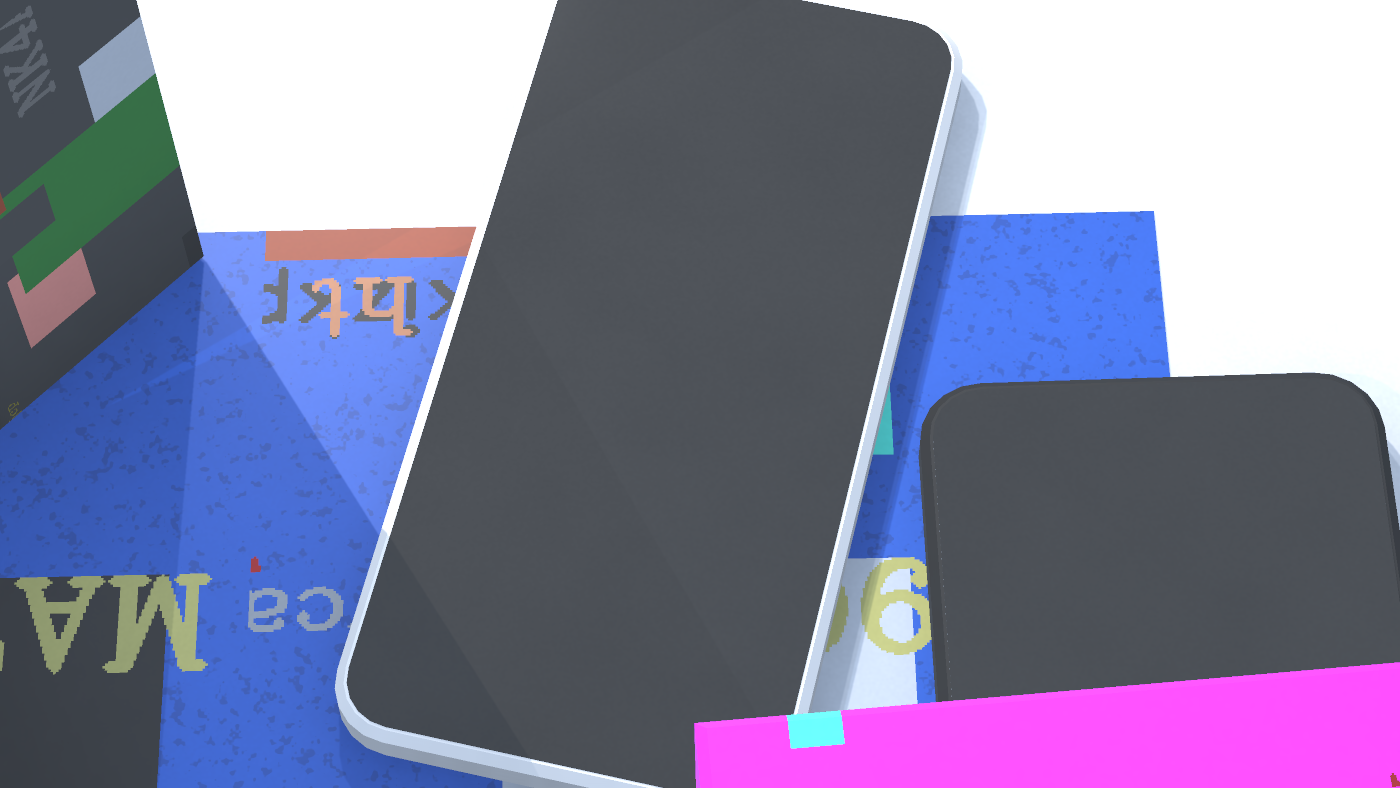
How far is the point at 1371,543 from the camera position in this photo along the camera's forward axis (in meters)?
0.544

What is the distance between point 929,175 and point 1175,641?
93mm

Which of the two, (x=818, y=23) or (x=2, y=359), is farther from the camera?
(x=818, y=23)

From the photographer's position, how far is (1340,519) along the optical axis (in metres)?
0.546

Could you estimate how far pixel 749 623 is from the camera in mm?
539

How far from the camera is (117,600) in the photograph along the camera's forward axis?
1.806ft

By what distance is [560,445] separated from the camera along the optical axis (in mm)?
554

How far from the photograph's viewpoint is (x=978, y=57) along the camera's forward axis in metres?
0.599

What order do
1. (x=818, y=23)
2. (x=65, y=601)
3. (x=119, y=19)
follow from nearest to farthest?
(x=119, y=19) → (x=65, y=601) → (x=818, y=23)

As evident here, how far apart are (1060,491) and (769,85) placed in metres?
0.090

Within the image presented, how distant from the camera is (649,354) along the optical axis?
1.843ft

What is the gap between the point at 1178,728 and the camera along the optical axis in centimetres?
23.5

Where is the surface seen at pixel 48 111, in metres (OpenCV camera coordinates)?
(-0.097, -0.042, 0.516)

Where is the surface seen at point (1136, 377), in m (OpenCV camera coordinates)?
(0.072, -0.003, 0.568)

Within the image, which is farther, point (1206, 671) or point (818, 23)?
point (818, 23)

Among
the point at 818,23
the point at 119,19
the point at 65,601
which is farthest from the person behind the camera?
the point at 818,23

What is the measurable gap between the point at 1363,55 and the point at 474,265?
16.0cm

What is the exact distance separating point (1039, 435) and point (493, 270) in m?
0.094

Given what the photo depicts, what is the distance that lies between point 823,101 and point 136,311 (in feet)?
0.396

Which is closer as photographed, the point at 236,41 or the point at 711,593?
the point at 711,593

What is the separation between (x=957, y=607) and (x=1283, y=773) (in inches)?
12.04

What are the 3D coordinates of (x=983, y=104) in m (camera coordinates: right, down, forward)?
(0.049, -0.050, 0.595)

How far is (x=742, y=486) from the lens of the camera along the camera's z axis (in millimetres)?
550
